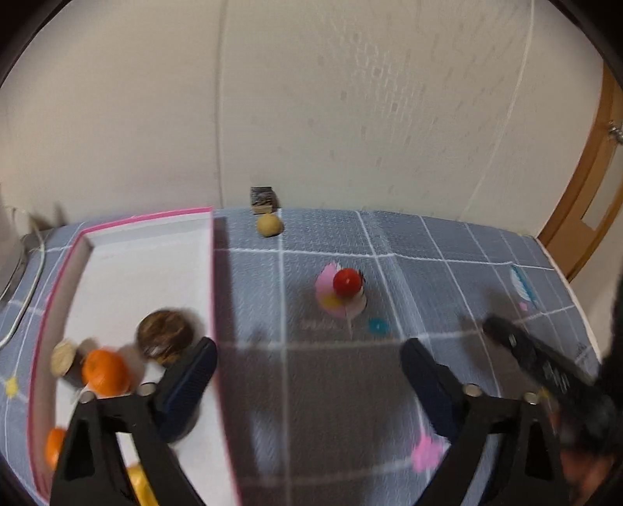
| the small red fruit at (347, 281) width, estimated | 2.7 cm |
| camera depth of the small red fruit at (347, 281) | 20.8 cm |
